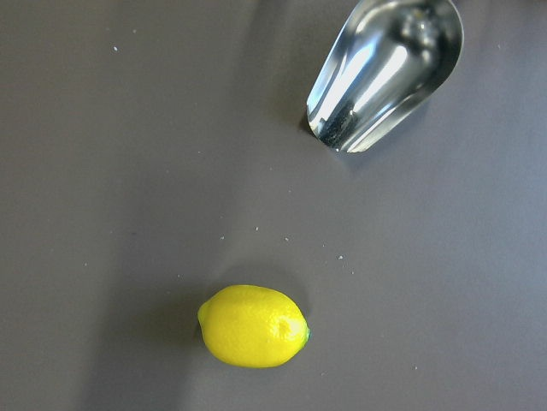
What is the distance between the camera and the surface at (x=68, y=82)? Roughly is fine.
I'd say 36 centimeters.
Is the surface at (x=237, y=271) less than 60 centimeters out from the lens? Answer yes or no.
yes
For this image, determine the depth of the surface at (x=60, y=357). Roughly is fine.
35 centimeters from the camera.
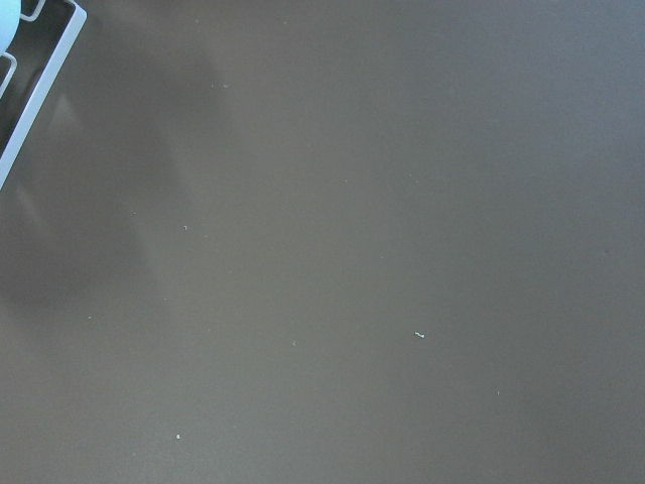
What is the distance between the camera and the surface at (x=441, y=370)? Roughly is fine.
I'd say 37 centimeters.
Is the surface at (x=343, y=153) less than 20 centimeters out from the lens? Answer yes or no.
no
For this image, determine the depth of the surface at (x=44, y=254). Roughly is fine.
36 centimeters from the camera.
